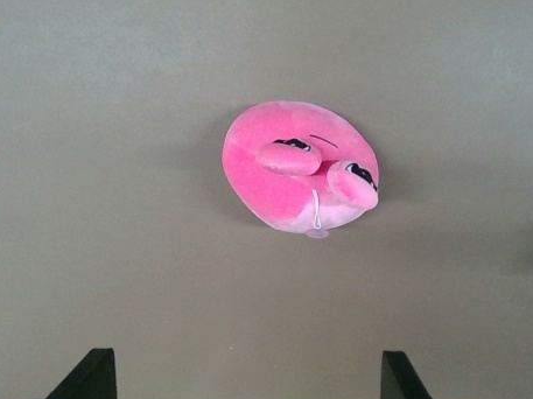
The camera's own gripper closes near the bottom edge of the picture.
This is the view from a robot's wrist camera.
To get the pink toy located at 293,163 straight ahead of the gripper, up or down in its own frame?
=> Up.
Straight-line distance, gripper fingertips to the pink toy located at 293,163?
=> 27.5 cm.
